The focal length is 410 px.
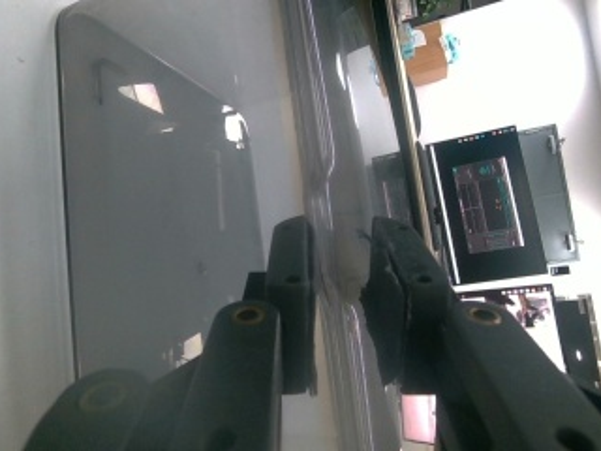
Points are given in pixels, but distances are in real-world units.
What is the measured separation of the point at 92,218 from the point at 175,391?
11.8 cm

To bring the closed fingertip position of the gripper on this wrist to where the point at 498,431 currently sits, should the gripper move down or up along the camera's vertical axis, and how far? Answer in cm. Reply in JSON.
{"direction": "down", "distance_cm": 1.8}

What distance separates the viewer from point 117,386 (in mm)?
58

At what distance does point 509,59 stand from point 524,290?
3095 millimetres

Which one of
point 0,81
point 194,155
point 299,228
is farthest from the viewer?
point 194,155

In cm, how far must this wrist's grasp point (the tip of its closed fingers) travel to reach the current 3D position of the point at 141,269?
10.6

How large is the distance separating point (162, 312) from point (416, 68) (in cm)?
391.9

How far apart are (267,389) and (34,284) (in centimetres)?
11.6

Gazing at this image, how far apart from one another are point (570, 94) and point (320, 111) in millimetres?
4504

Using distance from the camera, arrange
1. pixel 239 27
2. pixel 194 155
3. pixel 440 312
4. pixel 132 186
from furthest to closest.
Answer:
pixel 239 27
pixel 194 155
pixel 132 186
pixel 440 312

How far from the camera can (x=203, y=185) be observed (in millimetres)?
243

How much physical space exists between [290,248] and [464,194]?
172.7 cm

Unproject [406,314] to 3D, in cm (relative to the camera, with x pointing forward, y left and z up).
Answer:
(7.5, -2.0, -1.7)

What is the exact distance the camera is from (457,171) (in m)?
1.689

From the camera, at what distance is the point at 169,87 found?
224mm

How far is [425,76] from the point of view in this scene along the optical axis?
372.8 centimetres

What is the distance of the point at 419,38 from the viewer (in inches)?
68.63

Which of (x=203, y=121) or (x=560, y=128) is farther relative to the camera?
(x=560, y=128)

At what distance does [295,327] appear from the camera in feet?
0.252

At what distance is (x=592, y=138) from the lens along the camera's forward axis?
364.9 cm

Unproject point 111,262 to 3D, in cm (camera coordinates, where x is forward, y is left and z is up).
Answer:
(16.4, 7.6, -1.5)

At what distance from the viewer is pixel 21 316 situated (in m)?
0.129

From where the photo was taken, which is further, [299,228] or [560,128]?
[560,128]

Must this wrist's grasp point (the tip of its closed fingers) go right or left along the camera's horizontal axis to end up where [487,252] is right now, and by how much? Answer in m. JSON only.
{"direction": "right", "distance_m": 0.736}

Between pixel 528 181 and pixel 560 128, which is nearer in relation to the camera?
pixel 528 181

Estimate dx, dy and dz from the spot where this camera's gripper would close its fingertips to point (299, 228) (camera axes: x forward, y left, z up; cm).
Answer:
(-1.5, 1.0, 0.8)

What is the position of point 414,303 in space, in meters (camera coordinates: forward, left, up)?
(0.074, -0.021, -0.014)
